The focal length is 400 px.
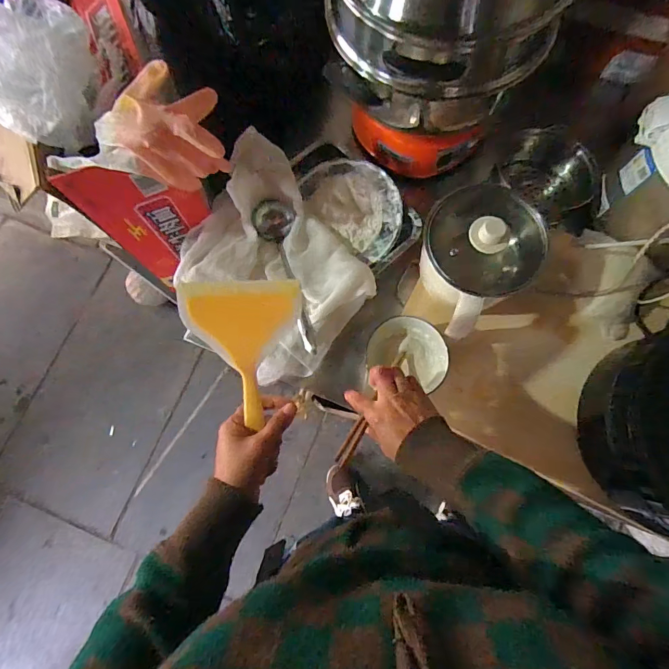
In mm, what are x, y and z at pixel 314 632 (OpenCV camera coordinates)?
(-12, 177, 239)

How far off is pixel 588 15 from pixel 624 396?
24.94 inches

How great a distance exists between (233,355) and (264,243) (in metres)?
0.322

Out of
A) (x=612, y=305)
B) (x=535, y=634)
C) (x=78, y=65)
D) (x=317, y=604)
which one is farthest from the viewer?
(x=612, y=305)

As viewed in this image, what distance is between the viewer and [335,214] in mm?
697

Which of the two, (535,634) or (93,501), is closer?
(535,634)

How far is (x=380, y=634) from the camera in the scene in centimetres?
23.4

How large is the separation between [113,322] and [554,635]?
1559mm

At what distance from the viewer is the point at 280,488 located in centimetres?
132.0

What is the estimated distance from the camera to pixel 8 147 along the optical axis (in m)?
0.525

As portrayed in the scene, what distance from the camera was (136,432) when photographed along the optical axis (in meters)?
1.405

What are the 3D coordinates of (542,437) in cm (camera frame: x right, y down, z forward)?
(31.2, 15.5, 60.4)

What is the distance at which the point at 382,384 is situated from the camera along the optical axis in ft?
1.626

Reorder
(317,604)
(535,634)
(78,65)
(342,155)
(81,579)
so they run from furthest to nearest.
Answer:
(81,579) → (342,155) → (78,65) → (317,604) → (535,634)

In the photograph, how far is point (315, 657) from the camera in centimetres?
22.4

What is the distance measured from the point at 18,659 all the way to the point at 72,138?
1.536 m

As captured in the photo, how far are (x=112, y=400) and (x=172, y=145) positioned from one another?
1.202m

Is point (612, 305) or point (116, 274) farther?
point (116, 274)

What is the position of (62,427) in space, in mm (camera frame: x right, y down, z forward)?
(-964, 329, 1423)

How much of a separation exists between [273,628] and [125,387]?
141.1cm

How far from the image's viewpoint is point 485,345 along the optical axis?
2.148ft

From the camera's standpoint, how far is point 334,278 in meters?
0.653

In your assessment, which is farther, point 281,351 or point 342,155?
point 342,155
